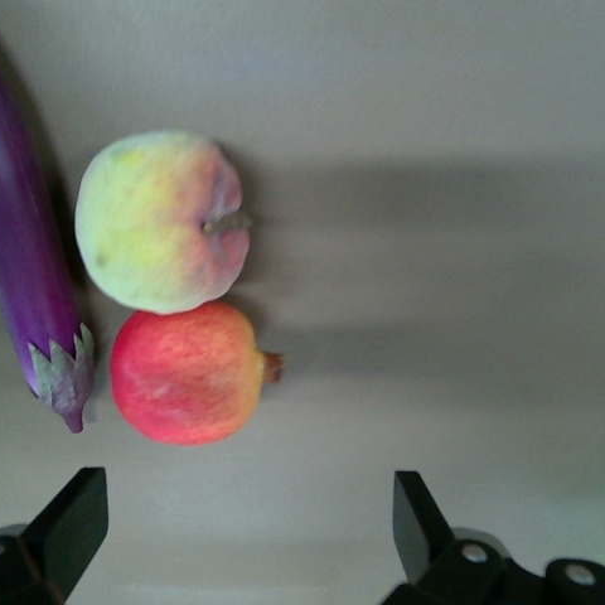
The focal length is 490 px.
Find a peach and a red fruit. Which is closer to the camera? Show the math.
Peach: at (164, 238), depth ≈ 19.0 cm
Red fruit: at (189, 373), depth ≈ 22.2 cm
Compare the depths: 19.0 < 22.2
Closer: peach
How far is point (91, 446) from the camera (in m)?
0.331
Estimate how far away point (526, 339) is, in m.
0.288
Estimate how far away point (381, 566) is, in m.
0.381
